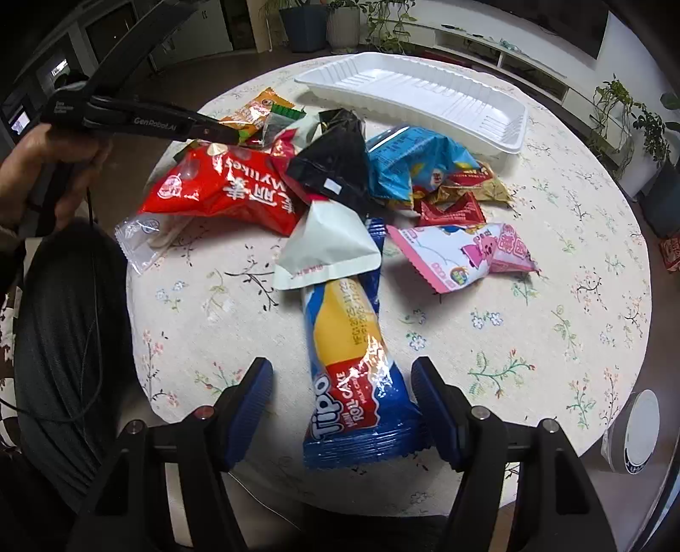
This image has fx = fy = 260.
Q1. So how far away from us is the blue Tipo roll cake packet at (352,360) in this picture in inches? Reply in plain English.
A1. The depth is 4.0 inches.

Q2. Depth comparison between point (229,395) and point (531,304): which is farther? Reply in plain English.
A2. Point (531,304) is deeper.

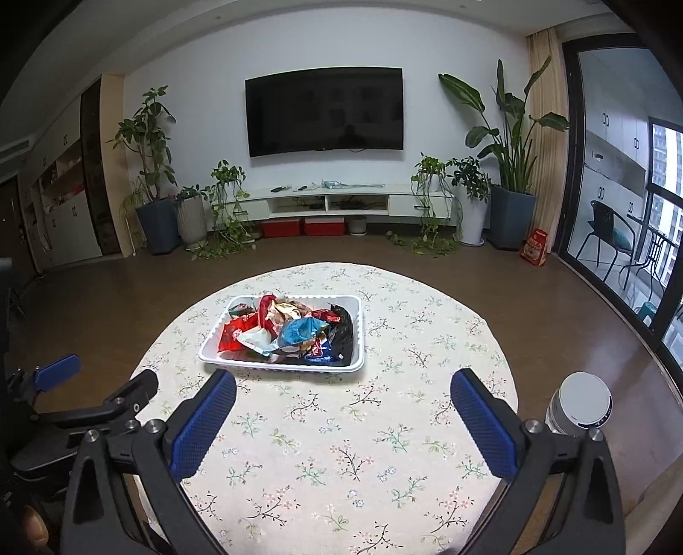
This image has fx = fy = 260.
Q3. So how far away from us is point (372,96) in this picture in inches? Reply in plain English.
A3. The depth is 65.1 inches.

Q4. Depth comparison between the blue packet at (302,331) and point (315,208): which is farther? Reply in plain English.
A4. Point (315,208) is deeper.

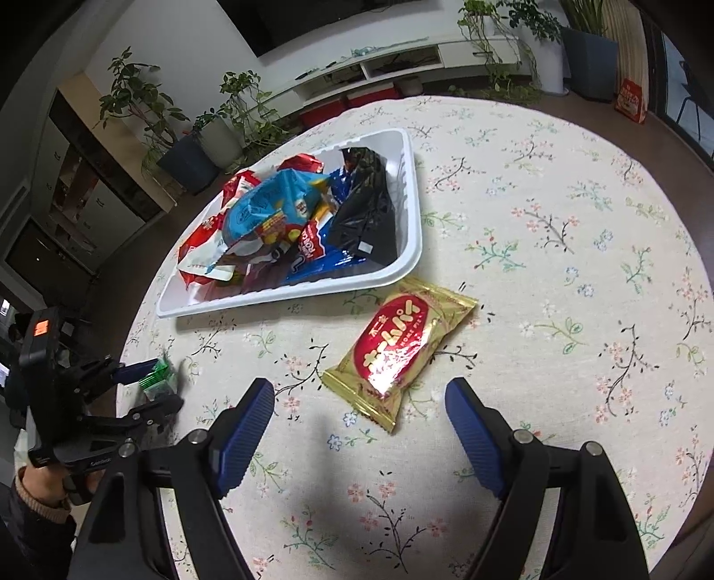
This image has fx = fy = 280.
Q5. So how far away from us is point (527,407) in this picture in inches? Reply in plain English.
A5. The depth is 4.3 inches.

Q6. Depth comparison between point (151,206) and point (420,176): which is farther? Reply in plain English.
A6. Point (151,206) is deeper.

